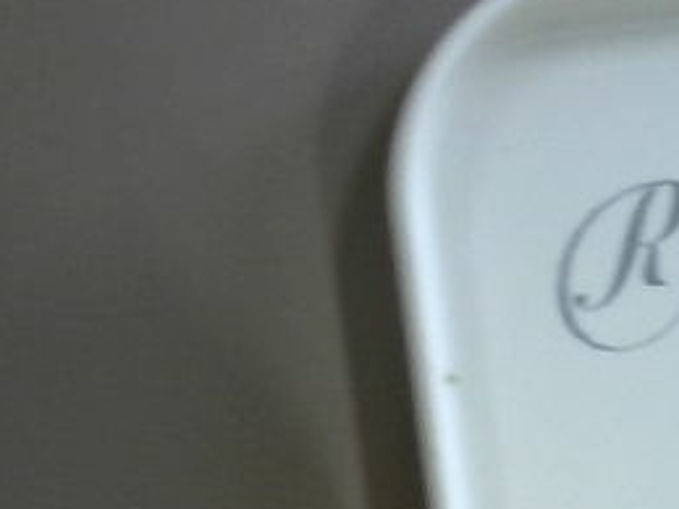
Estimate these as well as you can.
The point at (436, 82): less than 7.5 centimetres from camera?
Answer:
no
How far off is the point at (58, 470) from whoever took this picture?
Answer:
18.1 centimetres
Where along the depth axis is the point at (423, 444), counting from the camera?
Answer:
19.4 centimetres
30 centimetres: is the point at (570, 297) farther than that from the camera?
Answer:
no
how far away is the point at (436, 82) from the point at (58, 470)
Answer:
7.9 centimetres
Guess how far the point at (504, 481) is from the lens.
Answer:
19.6 centimetres
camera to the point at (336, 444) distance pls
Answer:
19.1 centimetres
